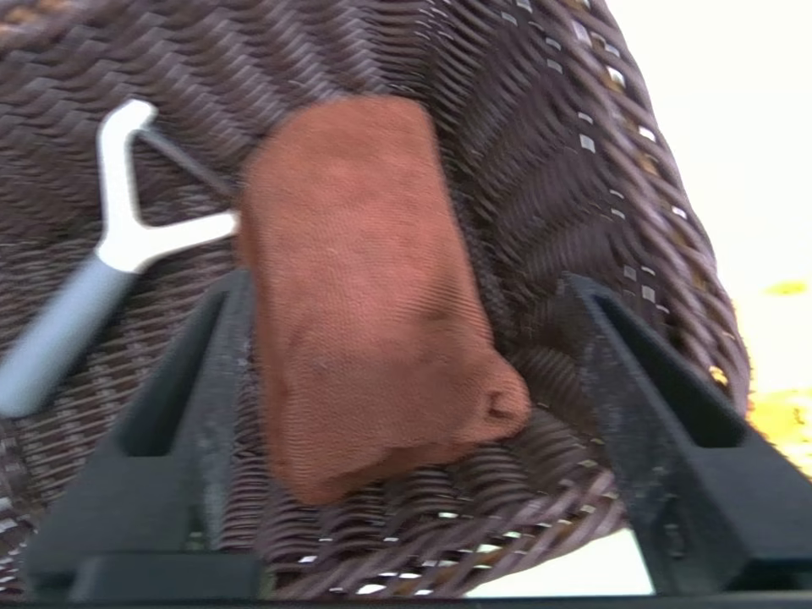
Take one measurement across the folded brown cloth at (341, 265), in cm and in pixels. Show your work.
True size ≈ 12.9 cm
Edges: (290, 115), (412, 468)
Size in pixels = √((412 − 290)² + (468 − 115)²) = 373 px
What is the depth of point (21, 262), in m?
0.260
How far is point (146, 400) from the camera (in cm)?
8.8
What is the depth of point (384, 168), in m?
0.184
